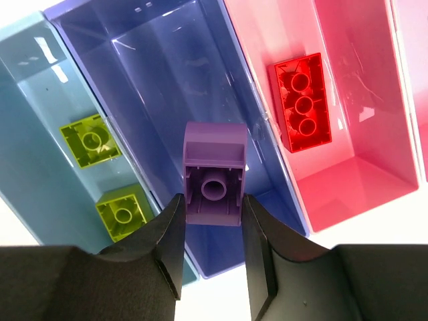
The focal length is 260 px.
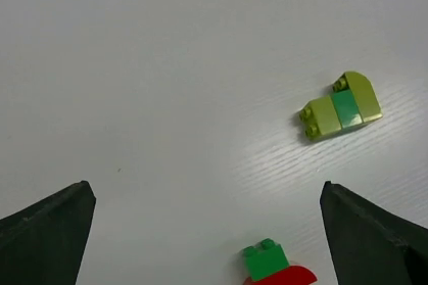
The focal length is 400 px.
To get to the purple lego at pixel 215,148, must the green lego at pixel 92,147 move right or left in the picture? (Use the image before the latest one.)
right
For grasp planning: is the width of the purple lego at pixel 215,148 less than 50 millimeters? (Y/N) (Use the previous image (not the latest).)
Y
